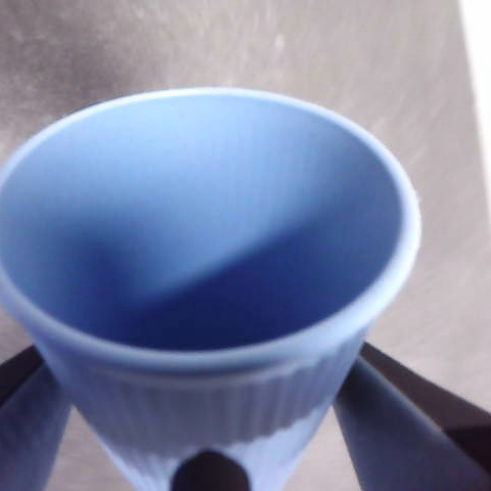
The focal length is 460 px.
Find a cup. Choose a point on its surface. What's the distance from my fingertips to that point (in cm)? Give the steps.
Where the fingertips would meet: at (203, 333), depth ≈ 13.4 cm
Cup: at (195, 256), depth ≈ 13.2 cm
Forward = object depth - fingertip depth = 13.2 - 13.4 = -0.2 cm
Right of the fingertips ≈ -0.2 cm
Down from the fingertips ≈ -2.2 cm
Total distance = √(forward² + right² + down²) = √((-0.2)² + (-0.2)² + (-2.2)²) = 2.2 cm
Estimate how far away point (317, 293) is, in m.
0.11
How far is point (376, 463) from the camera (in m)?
0.10
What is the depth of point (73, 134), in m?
0.10
